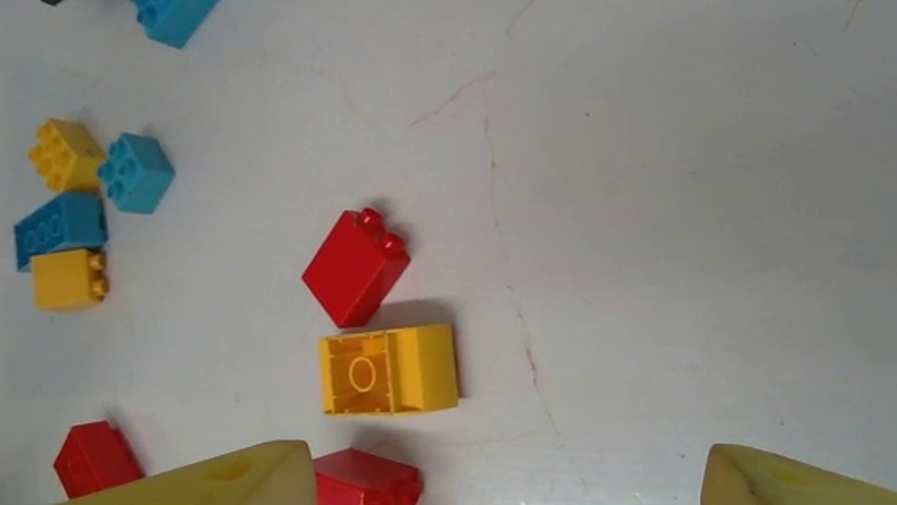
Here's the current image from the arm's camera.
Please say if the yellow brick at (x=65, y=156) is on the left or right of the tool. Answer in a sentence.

Aligning the TCP with the yellow brick at (x=65, y=156) requires a shift to the left.

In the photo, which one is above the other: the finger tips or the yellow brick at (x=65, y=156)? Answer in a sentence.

In the photo, the yellow brick at (x=65, y=156) is above the finger tips.

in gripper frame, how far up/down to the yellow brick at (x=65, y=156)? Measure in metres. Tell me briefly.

It's 0.041 m down.

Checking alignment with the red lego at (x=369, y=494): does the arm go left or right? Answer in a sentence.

Relative to the gripper, the red lego at (x=369, y=494) is on the left.

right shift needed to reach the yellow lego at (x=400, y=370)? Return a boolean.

false

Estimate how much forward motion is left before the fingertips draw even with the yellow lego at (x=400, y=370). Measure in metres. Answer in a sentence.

The forward offset of the yellow lego at (x=400, y=370) from the gripper's fingertips along the approach axis is 0.115 m.

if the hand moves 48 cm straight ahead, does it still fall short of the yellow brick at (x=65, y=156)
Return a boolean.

false

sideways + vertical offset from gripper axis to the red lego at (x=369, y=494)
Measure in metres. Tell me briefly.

Shift 0.050 m left and 0.106 m down.

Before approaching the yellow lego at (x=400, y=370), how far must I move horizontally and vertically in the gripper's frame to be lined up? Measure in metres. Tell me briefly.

Go 0.039 m left and 0.070 m down.

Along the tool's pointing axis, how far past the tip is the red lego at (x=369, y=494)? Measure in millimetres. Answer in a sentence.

The axial distance from the jaws to the red lego at (x=369, y=494) is 90 mm.

